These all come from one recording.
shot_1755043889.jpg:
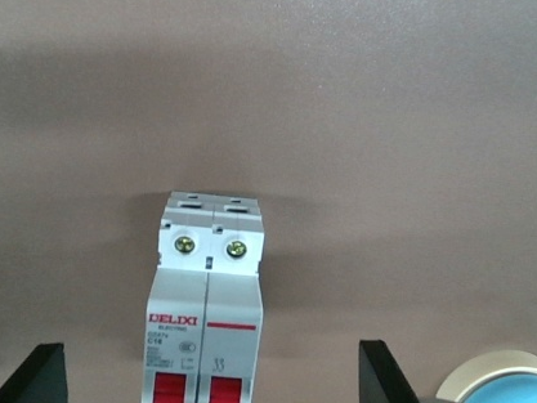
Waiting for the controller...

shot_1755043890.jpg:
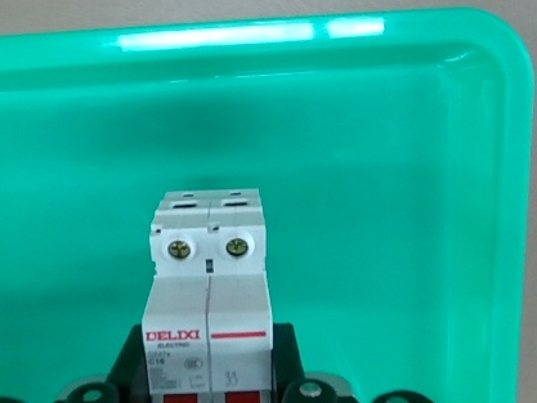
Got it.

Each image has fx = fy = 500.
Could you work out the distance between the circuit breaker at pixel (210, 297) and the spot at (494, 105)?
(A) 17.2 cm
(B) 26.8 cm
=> (A) 17.2 cm
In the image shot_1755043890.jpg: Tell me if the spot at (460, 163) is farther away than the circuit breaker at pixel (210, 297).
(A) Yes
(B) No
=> (A) Yes
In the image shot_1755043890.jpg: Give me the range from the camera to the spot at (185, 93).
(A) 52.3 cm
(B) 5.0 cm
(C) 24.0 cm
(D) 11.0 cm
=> (C) 24.0 cm
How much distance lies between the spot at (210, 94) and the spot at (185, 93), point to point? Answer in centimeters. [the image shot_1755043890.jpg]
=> 1.3 cm
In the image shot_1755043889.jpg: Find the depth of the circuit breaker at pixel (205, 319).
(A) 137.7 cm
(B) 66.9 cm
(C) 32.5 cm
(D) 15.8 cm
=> (D) 15.8 cm
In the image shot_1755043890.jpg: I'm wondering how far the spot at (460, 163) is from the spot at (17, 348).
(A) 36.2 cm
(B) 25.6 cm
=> (B) 25.6 cm
